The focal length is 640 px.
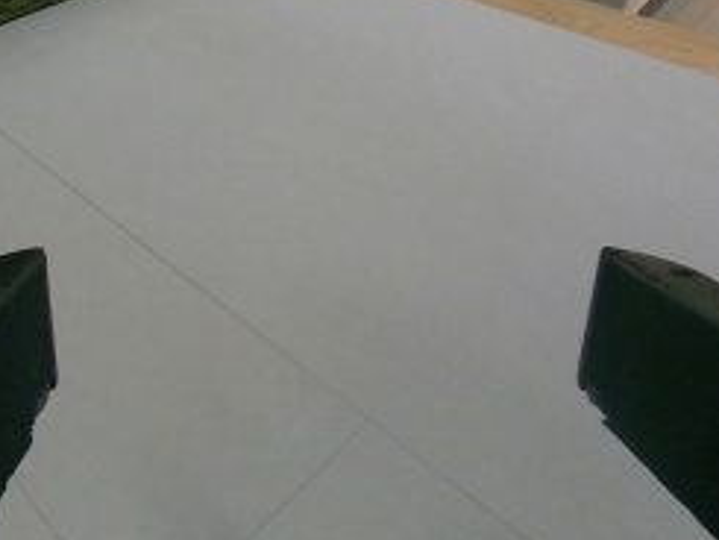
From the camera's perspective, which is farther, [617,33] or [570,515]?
[617,33]

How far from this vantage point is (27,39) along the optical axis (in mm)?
377

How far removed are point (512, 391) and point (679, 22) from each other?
6.390 ft

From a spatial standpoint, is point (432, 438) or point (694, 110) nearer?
point (432, 438)

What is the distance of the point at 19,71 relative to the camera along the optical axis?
34.9cm

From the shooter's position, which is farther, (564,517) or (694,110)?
(694,110)

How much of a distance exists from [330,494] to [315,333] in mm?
62

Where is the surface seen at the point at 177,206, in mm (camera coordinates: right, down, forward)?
(-83, -29, 280)

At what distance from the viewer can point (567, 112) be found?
1.149 feet

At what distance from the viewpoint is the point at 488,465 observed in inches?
8.29

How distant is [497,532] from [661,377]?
0.123m

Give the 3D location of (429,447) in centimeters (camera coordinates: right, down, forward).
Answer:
(2.2, 5.7, 21.3)

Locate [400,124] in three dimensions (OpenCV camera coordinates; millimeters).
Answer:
(20, -76, 335)

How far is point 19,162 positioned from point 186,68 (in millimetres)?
117

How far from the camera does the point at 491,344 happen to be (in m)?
0.243

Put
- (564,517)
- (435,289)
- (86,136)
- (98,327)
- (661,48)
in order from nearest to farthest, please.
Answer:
(564,517)
(98,327)
(435,289)
(86,136)
(661,48)

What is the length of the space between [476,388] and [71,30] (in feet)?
1.115

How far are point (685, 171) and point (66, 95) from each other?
319 mm

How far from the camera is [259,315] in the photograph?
243mm

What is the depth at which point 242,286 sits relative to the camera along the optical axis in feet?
0.828

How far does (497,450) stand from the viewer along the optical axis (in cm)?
21.5

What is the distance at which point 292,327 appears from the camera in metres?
0.241

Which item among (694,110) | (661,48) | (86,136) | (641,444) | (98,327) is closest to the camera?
(641,444)
